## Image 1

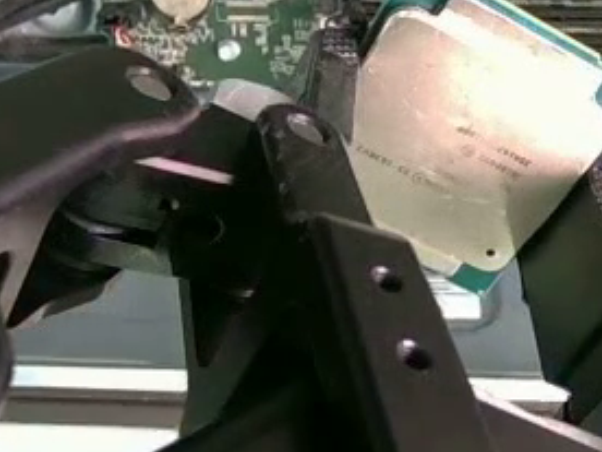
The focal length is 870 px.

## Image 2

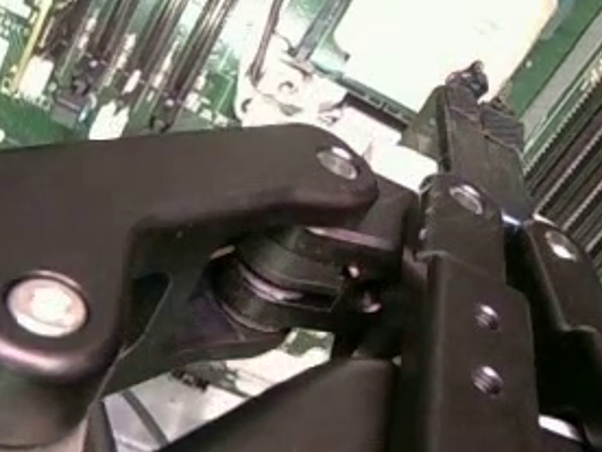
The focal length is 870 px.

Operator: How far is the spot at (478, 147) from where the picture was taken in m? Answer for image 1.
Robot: Depth: 0.143 m.
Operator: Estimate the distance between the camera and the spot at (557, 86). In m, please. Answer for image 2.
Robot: 0.212 m, roughly.
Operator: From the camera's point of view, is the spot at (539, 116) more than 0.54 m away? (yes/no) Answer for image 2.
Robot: No
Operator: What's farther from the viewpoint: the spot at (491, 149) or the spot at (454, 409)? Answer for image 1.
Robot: The spot at (491, 149) is the farther one.
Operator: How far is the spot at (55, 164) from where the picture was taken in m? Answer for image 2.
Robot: 0.088 m or so.
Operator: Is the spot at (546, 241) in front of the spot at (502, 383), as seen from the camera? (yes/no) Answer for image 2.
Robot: No
